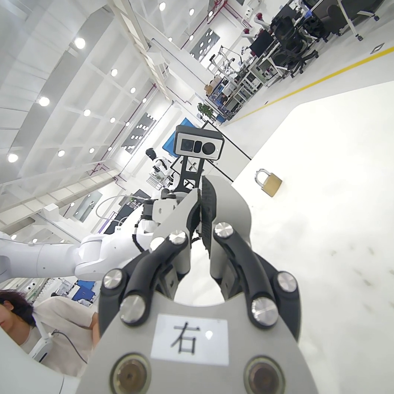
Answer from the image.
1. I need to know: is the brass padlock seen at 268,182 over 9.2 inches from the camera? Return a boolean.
true
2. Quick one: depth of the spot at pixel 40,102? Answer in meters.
3.084 meters
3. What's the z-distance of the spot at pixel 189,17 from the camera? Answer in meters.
4.970 meters
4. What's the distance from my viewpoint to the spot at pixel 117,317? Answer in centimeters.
5.7 centimeters
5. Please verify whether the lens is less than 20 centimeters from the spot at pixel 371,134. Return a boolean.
false
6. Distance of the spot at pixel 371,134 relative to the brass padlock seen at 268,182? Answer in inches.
7.4 inches
